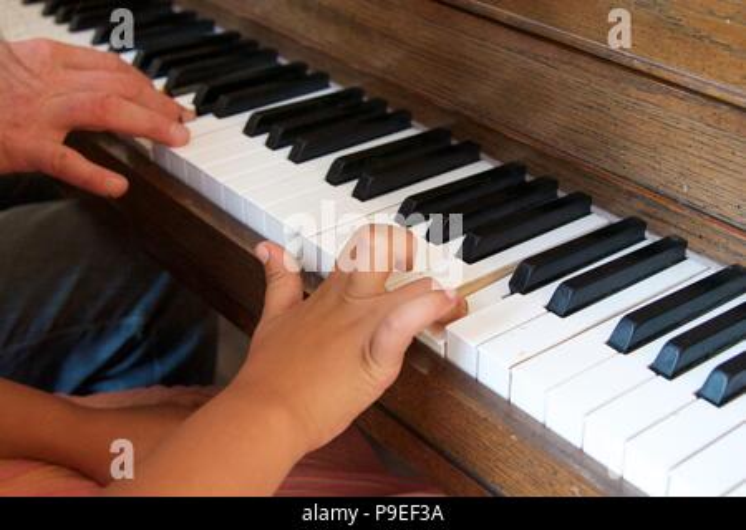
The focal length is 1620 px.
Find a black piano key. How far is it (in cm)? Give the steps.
Pixel: (615, 275)
Opposite edges: (547, 308), (685, 244)
Apparent span = √((685 - 547)² + (308 - 244)²) = 152 px
True span ≈ 8.1 cm
Distance = focal length × true span / apparent span = 1620 × 8.1 / 152 = 86.3 cm
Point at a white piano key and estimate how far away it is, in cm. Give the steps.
Pixel: (567, 327)
Opposite edges: (478, 370), (702, 264)
Apparent span = √((702 - 478)² + (370 - 264)²) = 248 px
True span ≈ 12.6 cm
Distance = focal length × true span / apparent span = 1620 × 12.6 / 248 = 82.3 cm
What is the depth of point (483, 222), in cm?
91.7
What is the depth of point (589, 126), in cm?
92.1
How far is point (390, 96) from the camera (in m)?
1.07
